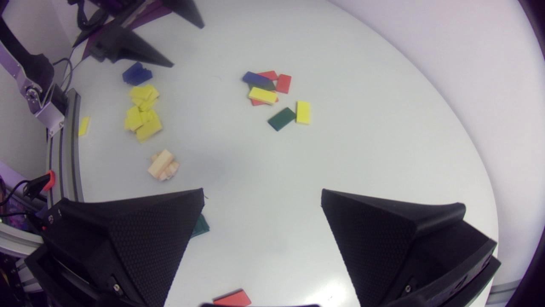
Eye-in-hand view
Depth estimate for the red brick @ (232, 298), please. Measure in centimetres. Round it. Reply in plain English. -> Around 17 centimetres.
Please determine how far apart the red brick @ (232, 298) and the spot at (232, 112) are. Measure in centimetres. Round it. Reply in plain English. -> They're about 26 centimetres apart.
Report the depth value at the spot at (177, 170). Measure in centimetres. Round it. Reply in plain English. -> Looks like 25 centimetres.
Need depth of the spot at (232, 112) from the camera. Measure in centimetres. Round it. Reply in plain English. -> Roughly 30 centimetres from the viewpoint.
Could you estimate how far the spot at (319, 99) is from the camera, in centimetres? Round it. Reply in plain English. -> It's roughly 32 centimetres from the lens.
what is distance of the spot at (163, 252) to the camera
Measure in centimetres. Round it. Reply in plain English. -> That's 6 centimetres.
